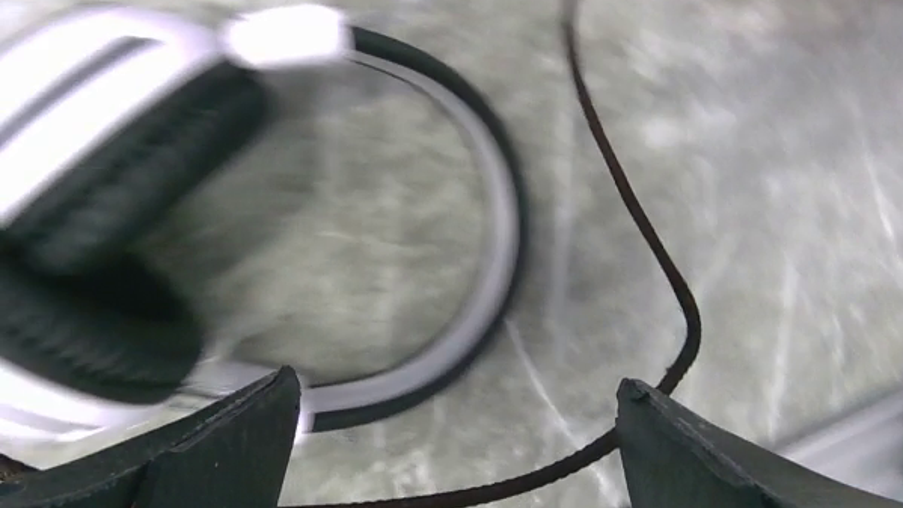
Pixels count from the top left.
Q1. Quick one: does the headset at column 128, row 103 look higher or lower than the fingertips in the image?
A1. higher

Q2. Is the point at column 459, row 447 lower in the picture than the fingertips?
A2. yes

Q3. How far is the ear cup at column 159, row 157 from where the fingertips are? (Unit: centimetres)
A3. 10

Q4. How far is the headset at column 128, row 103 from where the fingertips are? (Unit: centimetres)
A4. 12

